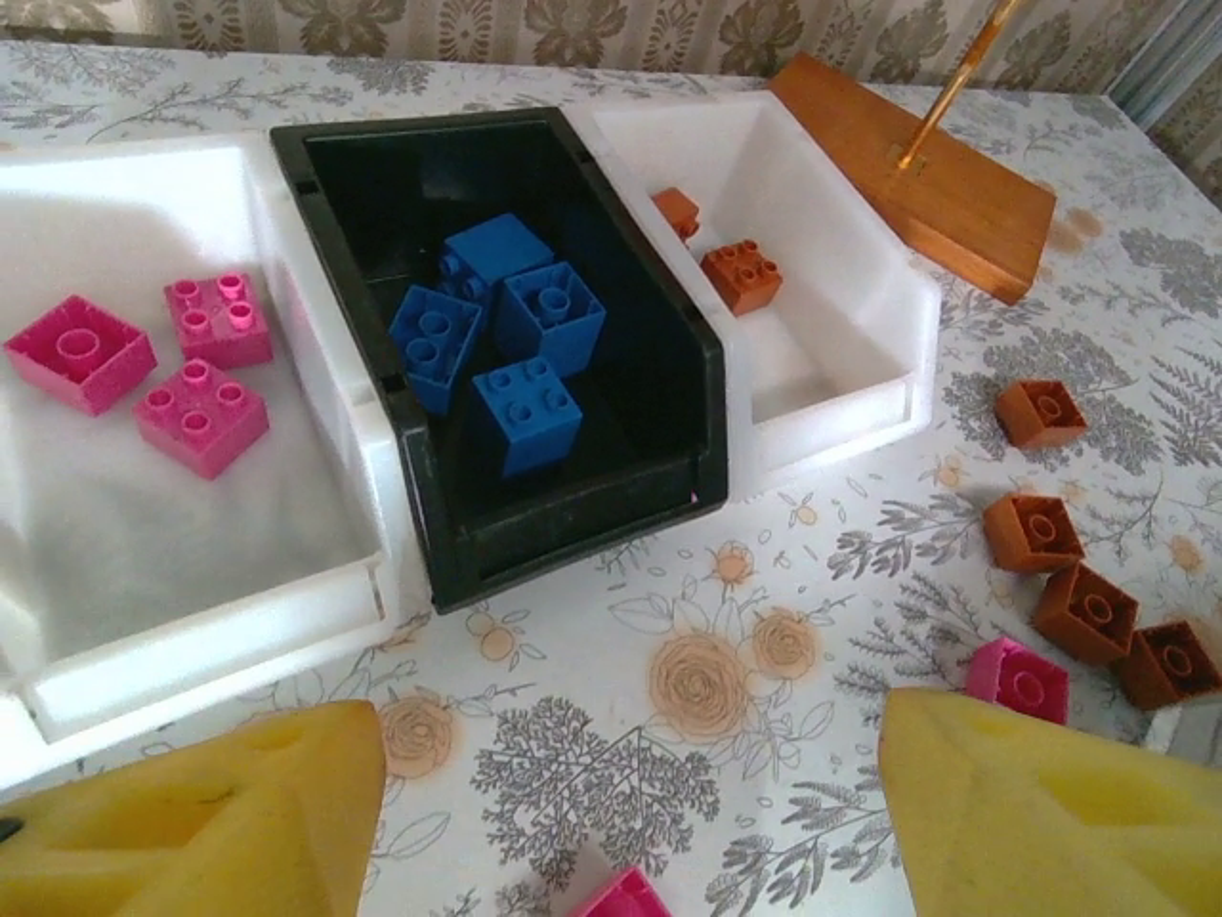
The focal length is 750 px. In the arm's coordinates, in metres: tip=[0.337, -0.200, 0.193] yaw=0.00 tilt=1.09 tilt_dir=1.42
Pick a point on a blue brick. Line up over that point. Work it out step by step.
Blue brick: at (527, 419)
Going straight down, the gripper lands at: (482, 883)
Offset right in the picture ≈ -0.003 m
Offset up in the picture ≈ 0.145 m
Picture right, in the arm's axes = (cos(yaw), sin(yaw)) = (cos(0.00), sin(0.00)) = (1.000, 0.000)
Picture up, in the arm's axes = (-sin(yaw), cos(yaw)) = (0.000, 1.000)
Move = offset right × picture right + offset up × picture up = -0.003 × (1.000, 0.000) + 0.145 × (0.000, 1.000) = (-0.003, 0.145) m
Goal = tip + move = (0.337, -0.200) + (-0.003, 0.145) = (0.334, -0.055) m
Length of the move = √((-0.003)² + 0.145²) = 0.145 m
Already lined up (within 0.02 m)? 0.145 ≥ 0.02, so no
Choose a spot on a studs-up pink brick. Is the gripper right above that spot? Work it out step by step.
Studs-up pink brick: at (218, 314)
Going straight down, the gripper lands at: (482, 883)
Offset right in the picture ≈ -0.126 m
Offset up in the picture ≈ 0.190 m
Picture right, in the arm's axes = (cos(yaw), sin(yaw)) = (cos(0.00), sin(0.00)) = (1.000, 0.000)
Picture up, in the arm's axes = (-sin(yaw), cos(yaw)) = (0.000, 1.000)
Move = offset right × picture right + offset up × picture up = -0.126 × (1.000, 0.000) + 0.190 × (0.000, 1.000) = (-0.126, 0.190) m
Goal = tip + move = (0.337, -0.200) + (-0.126, 0.190) = (0.211, -0.010) m
Length of the move = √((-0.126)² + 0.190²) = 0.228 m
Lined up (within 0.02 m)? 0.228 ≥ 0.02, so no
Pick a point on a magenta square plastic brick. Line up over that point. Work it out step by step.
Magenta square plastic brick: at (83, 354)
Going straight down, the gripper lands at: (482, 883)
Offset right in the picture ≈ -0.161 m
Offset up in the picture ≈ 0.158 m
Picture right, in the arm's axes = (cos(yaw), sin(yaw)) = (cos(0.00), sin(0.00)) = (1.000, 0.000)
Picture up, in the arm's axes = (-sin(yaw), cos(yaw)) = (0.000, 1.000)
Move = offset right × picture right + offset up × picture up = -0.161 × (1.000, 0.000) + 0.158 × (0.000, 1.000) = (-0.161, 0.158) m
Goal = tip + move = (0.337, -0.200) + (-0.161, 0.158) = (0.176, -0.042) m
Length of the move = √((-0.161)² + 0.158²) = 0.226 m
Already lined up (within 0.02 m)? 0.226 ≥ 0.02, so no
